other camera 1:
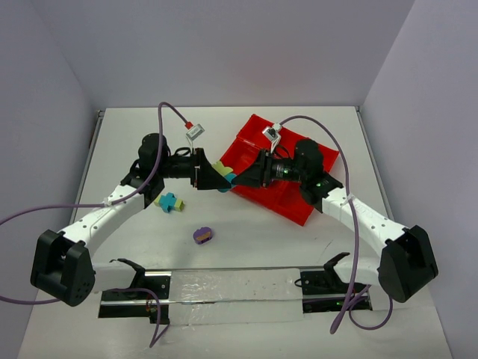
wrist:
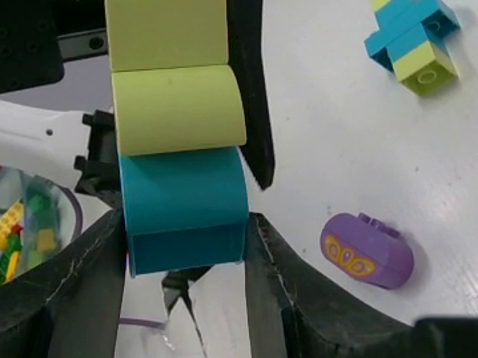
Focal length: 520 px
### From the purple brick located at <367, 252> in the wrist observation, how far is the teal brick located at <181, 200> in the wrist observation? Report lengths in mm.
267

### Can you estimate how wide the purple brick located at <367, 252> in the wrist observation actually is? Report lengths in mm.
45

